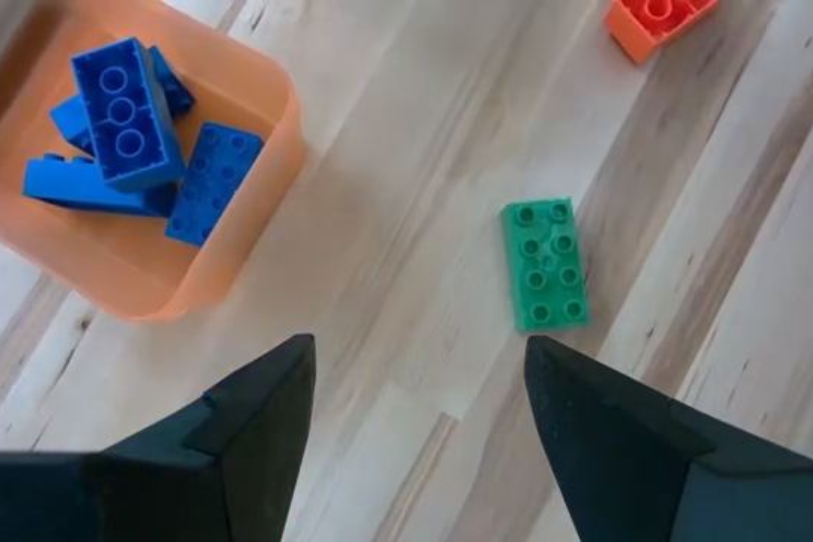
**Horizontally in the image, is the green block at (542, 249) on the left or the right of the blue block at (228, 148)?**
right

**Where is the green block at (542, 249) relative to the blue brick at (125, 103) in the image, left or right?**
right

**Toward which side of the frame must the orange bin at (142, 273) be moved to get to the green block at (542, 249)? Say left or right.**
right

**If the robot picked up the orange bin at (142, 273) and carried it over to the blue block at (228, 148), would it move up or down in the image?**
up

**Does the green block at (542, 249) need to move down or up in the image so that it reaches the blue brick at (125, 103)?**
up

